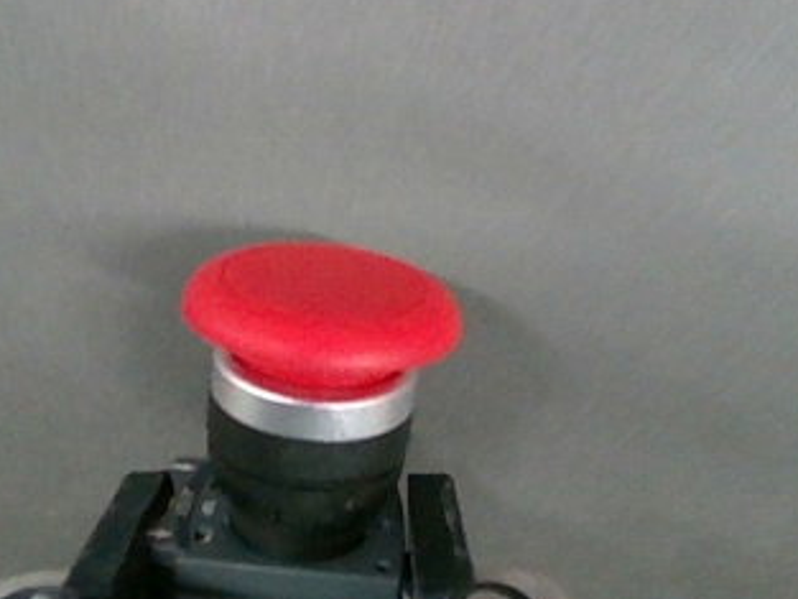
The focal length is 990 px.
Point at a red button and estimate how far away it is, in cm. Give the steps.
Pixel: (325, 322)
Opposite edges: (187, 321), (460, 321)
Apparent span = 460 - 187 = 273 px
Physical span ~ 4.1 cm
Distance from the camera = focal length * physical span / apparent span = 990 * 4.1 / 273 = 14.9 cm
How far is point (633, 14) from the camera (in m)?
0.16
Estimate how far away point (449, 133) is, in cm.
16.3
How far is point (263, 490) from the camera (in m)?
0.14
